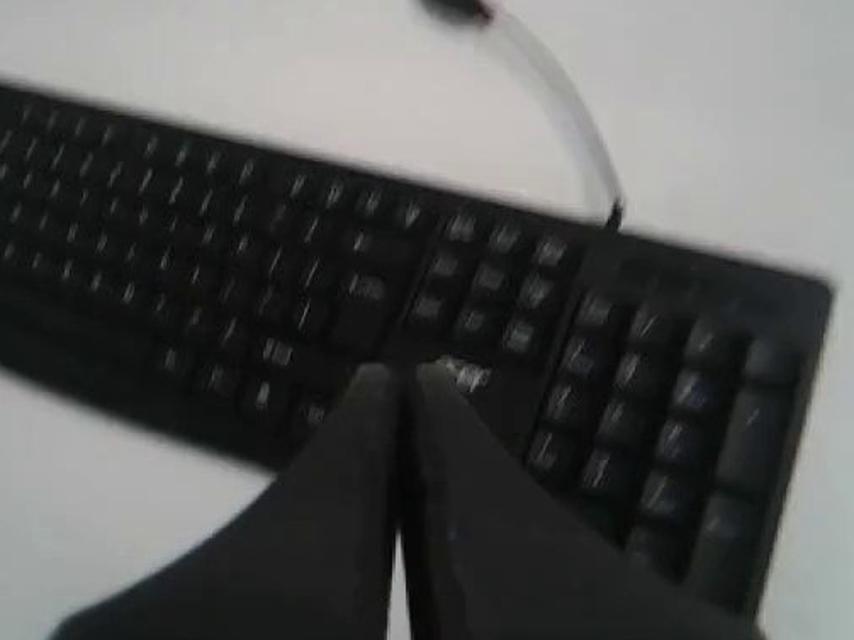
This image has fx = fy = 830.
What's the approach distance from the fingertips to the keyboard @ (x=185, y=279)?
The keyboard @ (x=185, y=279): 24.2 cm.
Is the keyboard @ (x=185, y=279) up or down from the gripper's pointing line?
Shift down.
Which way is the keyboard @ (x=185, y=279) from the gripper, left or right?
For the keyboard @ (x=185, y=279), it's left.
